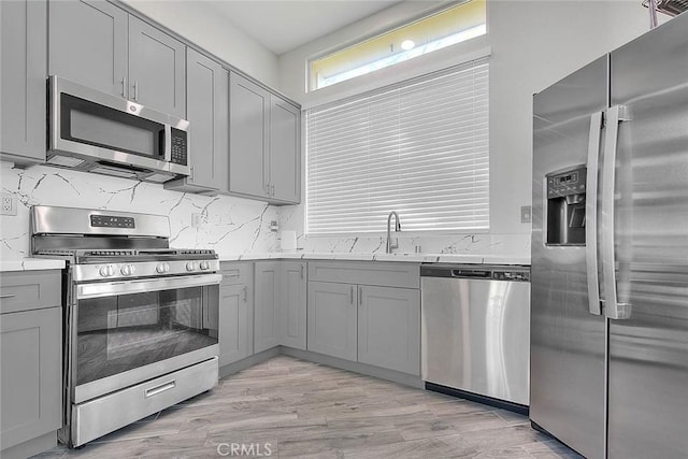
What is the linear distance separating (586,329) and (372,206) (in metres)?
2.11

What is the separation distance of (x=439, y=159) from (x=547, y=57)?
104 cm

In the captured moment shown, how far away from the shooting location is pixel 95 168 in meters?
2.31

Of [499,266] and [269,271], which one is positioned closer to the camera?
[499,266]

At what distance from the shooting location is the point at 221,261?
2721 mm

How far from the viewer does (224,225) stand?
332 centimetres

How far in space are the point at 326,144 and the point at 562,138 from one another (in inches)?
94.4

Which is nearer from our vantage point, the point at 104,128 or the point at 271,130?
the point at 104,128

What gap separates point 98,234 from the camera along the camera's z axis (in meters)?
2.36

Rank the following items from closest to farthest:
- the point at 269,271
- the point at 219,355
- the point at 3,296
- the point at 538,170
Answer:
1. the point at 3,296
2. the point at 538,170
3. the point at 219,355
4. the point at 269,271

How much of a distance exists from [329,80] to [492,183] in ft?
6.85

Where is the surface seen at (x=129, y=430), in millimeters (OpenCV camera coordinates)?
(-1180, 1106, 1964)

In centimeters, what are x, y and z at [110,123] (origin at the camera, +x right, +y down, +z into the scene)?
(-144, -66, 220)

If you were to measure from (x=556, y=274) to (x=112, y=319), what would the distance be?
7.71 feet

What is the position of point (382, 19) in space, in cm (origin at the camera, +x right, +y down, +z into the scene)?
(36, -199, 339)

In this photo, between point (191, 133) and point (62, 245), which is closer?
point (62, 245)

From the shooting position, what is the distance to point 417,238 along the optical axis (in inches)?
124

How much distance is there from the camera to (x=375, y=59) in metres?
3.51

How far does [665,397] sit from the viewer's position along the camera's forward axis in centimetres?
131

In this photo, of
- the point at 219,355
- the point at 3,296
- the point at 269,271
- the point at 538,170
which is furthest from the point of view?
the point at 269,271

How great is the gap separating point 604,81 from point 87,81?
271 cm

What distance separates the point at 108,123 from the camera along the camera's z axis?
219 centimetres

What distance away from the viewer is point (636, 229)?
4.63ft
